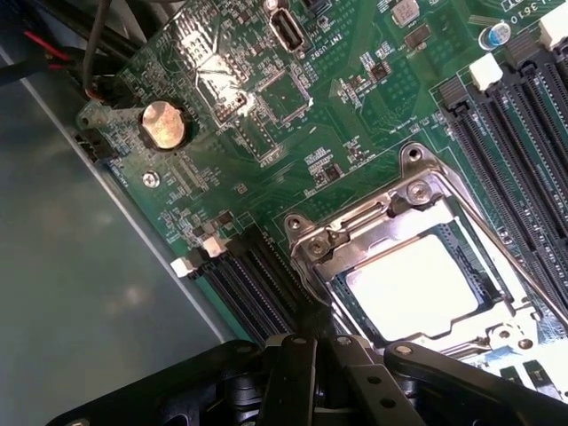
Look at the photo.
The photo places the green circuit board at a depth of 13 cm.
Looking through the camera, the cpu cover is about 14 cm away.
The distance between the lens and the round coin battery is 15 cm.
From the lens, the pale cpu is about 14 cm away.
